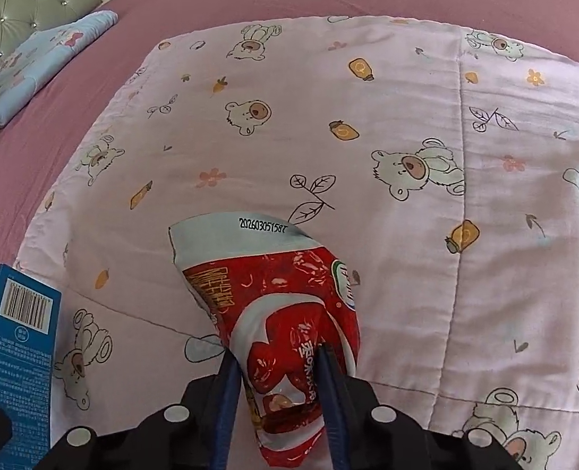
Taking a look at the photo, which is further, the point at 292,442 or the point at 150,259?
the point at 150,259

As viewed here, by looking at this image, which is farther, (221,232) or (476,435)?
(221,232)

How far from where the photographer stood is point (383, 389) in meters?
0.120

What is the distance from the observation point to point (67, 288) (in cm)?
18.7

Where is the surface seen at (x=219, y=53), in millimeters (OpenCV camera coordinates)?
(-68, -186, 289)

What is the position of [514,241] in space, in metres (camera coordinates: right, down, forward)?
(0.115, 0.000, 0.138)

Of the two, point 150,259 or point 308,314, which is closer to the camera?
point 308,314

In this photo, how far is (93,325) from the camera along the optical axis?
0.166m

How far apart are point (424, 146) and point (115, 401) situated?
0.746 ft

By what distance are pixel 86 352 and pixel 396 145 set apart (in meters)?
0.223

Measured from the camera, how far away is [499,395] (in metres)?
0.105

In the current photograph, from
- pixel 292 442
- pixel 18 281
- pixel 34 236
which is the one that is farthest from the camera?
pixel 34 236

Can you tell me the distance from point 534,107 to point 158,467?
290mm

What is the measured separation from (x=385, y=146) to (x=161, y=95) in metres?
0.217

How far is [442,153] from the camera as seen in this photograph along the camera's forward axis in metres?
0.176

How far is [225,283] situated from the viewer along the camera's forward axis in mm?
109

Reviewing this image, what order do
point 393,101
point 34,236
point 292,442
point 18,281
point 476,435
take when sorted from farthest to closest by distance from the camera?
point 34,236
point 393,101
point 18,281
point 292,442
point 476,435

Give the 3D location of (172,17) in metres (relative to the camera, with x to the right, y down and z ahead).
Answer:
(-0.208, -0.415, 0.482)

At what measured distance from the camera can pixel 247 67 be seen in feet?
0.862

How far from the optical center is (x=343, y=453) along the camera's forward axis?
0.065m

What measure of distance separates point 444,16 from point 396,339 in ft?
1.244

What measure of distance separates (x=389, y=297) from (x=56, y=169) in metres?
0.351

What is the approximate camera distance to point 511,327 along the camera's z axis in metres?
0.118
